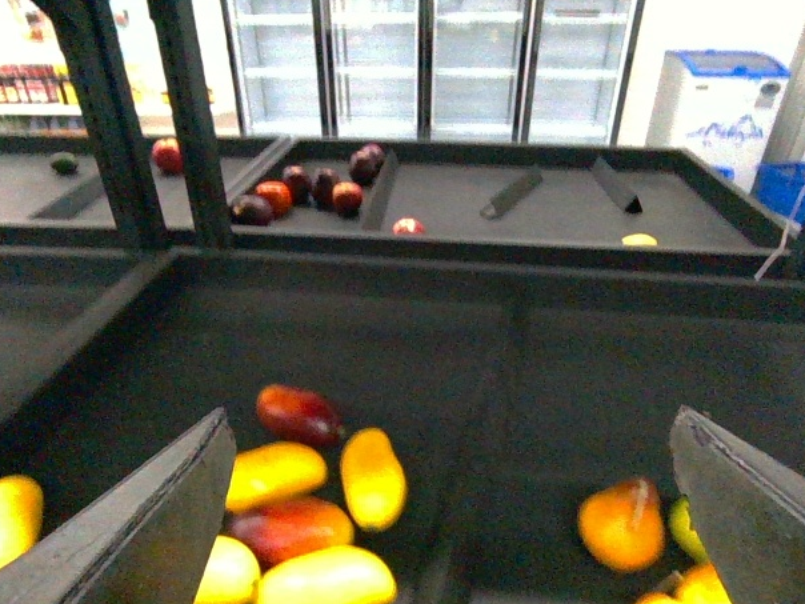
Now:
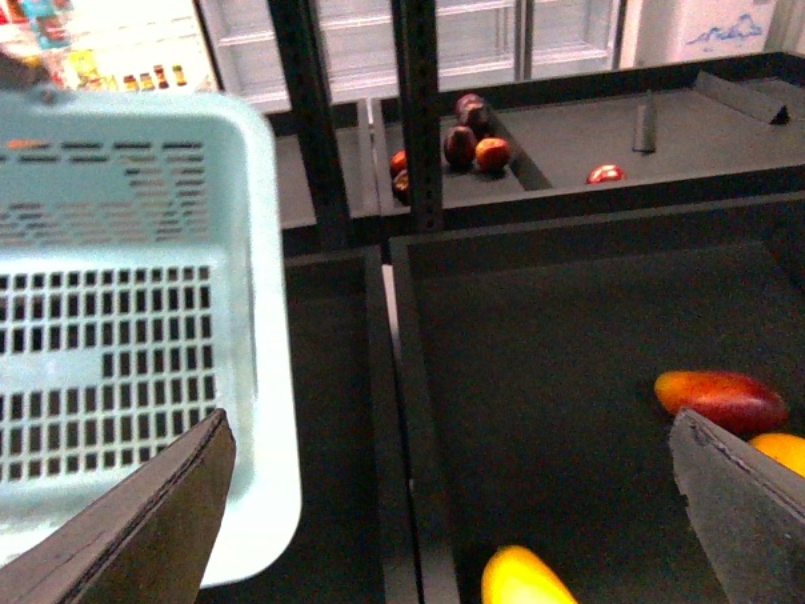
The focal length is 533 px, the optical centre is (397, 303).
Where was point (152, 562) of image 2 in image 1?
on the gripper
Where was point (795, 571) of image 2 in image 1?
on the gripper
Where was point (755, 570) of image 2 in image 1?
on the gripper
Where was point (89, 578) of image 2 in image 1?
on the gripper
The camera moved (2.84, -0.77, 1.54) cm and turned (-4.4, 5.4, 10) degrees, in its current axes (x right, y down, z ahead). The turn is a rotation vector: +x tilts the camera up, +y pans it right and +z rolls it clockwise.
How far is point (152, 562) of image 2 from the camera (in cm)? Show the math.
Match in image 1: it moves with the camera, so can't triangulate
Depth by eye ≈ 7.2 cm
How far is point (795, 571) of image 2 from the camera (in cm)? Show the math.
Match in image 1: it moves with the camera, so can't triangulate
Depth by eye ≈ 7.3 cm
